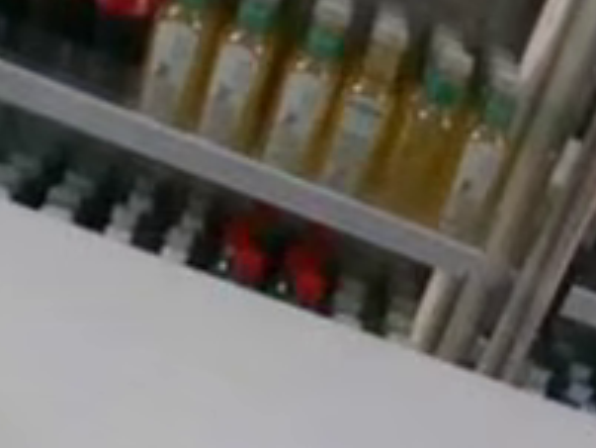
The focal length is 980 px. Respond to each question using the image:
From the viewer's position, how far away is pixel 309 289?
3.871ft

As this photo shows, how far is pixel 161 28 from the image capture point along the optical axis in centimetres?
112.2

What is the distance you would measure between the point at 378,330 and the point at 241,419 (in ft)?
2.572

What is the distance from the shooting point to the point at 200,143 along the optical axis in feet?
3.685

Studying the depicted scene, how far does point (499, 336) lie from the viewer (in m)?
1.071

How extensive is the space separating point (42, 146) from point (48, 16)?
0.927 ft

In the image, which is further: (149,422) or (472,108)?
(472,108)

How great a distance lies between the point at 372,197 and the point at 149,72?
282mm

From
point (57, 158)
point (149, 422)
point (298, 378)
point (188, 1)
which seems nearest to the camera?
point (149, 422)

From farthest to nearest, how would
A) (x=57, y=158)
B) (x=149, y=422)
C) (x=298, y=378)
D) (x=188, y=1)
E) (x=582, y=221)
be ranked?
(x=57, y=158) > (x=188, y=1) > (x=582, y=221) > (x=298, y=378) > (x=149, y=422)

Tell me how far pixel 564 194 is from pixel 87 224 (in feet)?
1.893

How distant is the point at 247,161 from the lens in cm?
112.9

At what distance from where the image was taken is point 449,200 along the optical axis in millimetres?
1155

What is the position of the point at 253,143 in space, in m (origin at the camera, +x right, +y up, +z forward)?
(-0.047, 0.089, 1.160)

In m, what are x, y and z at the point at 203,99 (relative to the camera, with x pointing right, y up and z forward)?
(-0.101, 0.136, 1.149)

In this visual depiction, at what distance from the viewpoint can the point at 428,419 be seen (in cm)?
55.0

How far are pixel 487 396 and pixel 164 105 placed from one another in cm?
64.0

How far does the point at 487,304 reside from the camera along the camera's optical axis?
1.111 metres

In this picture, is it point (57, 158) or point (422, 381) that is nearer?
point (422, 381)

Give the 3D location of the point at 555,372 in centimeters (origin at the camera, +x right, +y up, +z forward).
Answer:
(35.9, -20.5, 132.0)

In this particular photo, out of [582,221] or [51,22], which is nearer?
[582,221]

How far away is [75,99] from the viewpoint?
111.7cm

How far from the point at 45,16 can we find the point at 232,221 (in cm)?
31.9
